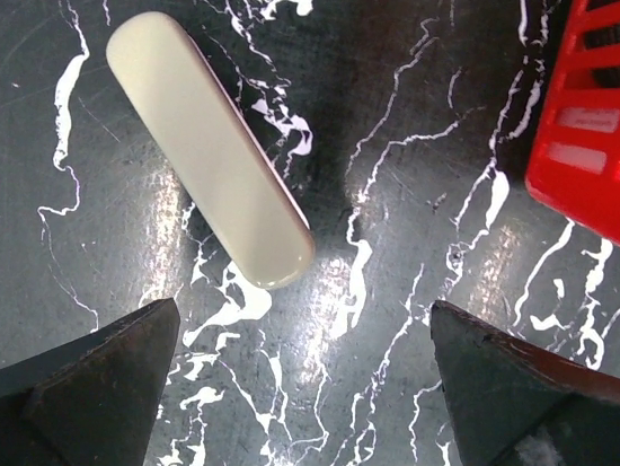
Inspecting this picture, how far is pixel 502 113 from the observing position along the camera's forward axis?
0.668ft

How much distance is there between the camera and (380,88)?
0.195m

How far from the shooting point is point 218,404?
0.227 meters

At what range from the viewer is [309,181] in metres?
0.202

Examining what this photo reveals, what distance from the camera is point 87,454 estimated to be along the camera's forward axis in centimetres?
8.7

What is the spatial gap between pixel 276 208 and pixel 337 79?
75 mm

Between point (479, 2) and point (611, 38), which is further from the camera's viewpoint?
point (479, 2)

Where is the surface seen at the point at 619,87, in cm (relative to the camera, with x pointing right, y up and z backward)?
(10.6, 5.0, -15.2)

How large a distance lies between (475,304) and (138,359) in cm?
17.4

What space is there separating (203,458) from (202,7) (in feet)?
0.730

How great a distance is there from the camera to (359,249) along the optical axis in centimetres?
21.3

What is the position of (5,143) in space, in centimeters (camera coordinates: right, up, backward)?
(-12.9, 3.8, -18.5)

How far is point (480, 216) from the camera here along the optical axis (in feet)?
0.707

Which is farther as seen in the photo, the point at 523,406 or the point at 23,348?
the point at 23,348

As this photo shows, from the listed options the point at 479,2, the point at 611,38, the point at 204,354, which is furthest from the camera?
the point at 204,354

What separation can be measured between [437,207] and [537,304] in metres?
0.080

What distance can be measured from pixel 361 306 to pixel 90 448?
0.495ft

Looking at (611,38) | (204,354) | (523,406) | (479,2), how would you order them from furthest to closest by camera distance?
(204,354) > (479,2) > (611,38) > (523,406)

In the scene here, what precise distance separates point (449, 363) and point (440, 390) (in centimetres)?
12.7

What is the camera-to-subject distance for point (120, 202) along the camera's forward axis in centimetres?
19.6

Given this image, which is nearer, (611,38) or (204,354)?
(611,38)

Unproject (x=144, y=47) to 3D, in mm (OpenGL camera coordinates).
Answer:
(-55, 61, -147)

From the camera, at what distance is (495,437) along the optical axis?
0.095m
